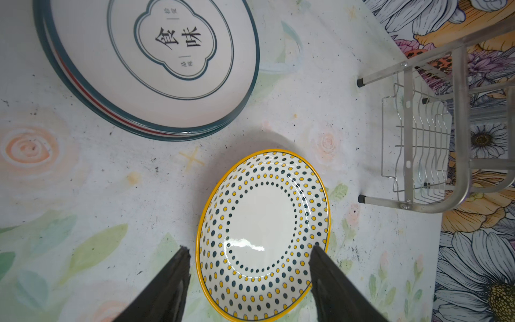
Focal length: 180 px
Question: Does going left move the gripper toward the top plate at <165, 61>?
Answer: Yes.

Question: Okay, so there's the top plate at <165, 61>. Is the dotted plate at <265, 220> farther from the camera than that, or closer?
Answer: Farther.

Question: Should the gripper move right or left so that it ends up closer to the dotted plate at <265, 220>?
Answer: Right.

